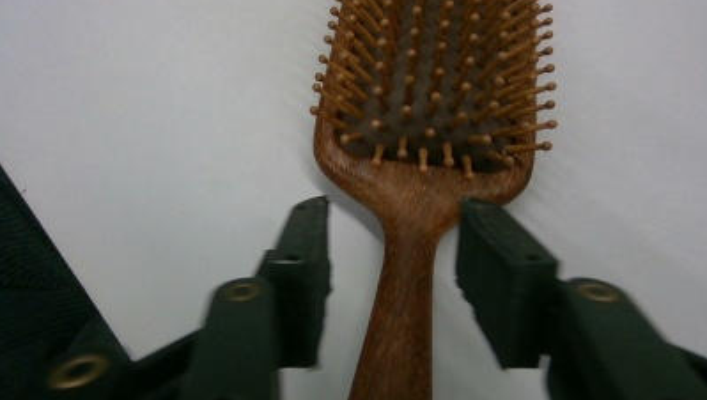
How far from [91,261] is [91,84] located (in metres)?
0.083

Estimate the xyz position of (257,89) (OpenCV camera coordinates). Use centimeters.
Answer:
(-4.2, -4.9, 17.2)

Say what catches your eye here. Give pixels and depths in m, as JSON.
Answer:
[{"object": "handle", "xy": [403, 284], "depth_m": 0.126}]

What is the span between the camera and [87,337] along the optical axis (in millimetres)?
143

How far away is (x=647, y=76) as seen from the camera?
6.60 inches

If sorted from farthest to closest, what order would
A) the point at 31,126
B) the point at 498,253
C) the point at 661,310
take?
the point at 31,126
the point at 661,310
the point at 498,253

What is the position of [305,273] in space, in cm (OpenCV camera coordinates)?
(-0.9, 1.4, 7.2)

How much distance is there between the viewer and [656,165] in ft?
0.500

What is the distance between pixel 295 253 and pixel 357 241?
7.3 centimetres

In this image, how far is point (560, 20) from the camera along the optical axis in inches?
7.11

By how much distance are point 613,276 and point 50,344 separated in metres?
0.210

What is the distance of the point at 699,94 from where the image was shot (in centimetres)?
16.3

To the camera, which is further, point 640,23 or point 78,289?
point 640,23

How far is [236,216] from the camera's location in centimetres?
15.1

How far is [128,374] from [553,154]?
0.158m

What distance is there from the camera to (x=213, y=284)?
142mm

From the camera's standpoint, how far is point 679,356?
50mm
